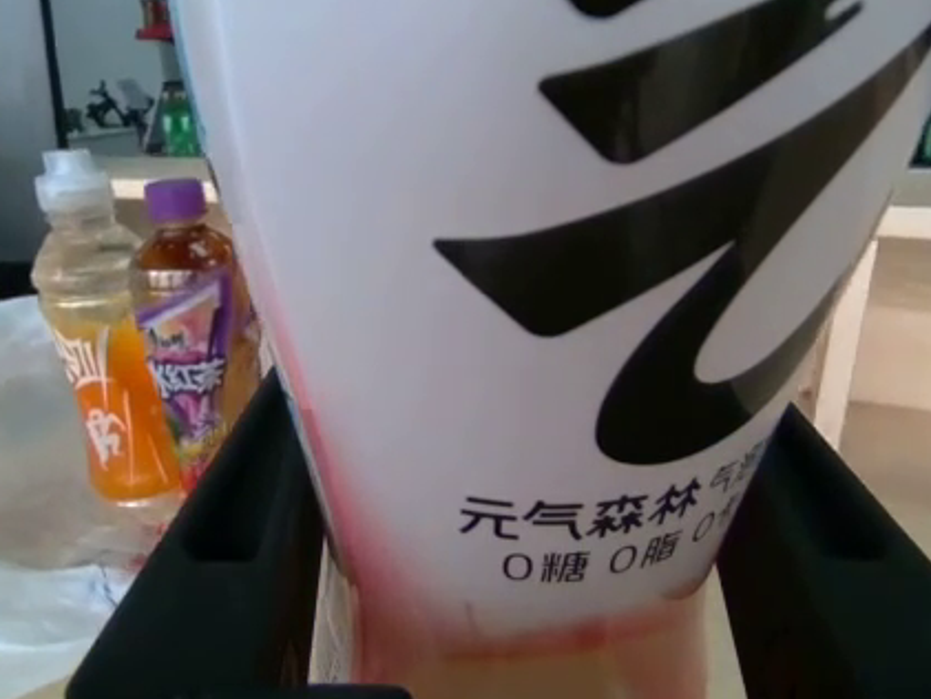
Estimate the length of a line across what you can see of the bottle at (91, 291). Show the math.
Actual size ≈ 22.5 cm
Endpoints: (68, 150), (126, 504)
Size in pixels = √((126 − 68)² + (504 − 150)²) = 359 px
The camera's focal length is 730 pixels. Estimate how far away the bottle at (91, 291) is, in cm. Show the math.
Distance = focal length × actual size / size in pixels = 730 × 22.5 / 359 = 45.8 cm
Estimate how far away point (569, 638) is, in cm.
8.7
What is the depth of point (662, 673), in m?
0.097
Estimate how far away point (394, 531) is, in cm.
7.7
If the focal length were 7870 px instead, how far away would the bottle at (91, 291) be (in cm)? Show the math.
Distance = focal length × actual size / size in pixels = 7870 × 22.5 / 359 = 493.2 cm
